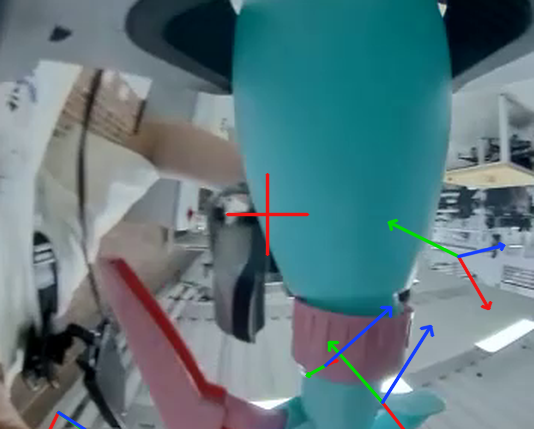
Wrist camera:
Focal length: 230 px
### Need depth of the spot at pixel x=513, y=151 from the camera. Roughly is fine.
Approx. 6 feet.

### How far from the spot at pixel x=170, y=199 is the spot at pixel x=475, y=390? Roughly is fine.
Approx. 11 feet.

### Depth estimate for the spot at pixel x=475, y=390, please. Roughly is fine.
Approx. 4 feet.

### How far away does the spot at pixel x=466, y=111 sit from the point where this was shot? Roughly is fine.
Approx. 6 feet.

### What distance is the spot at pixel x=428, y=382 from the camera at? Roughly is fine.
Approx. 5 feet.

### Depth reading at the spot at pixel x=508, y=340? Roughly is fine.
Approx. 4 feet.

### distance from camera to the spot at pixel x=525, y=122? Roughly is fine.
Approx. 5 feet.

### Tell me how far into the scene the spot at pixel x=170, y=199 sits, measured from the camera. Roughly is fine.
Approx. 7 feet.

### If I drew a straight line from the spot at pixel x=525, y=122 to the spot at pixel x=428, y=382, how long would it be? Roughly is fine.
Approx. 11 feet.

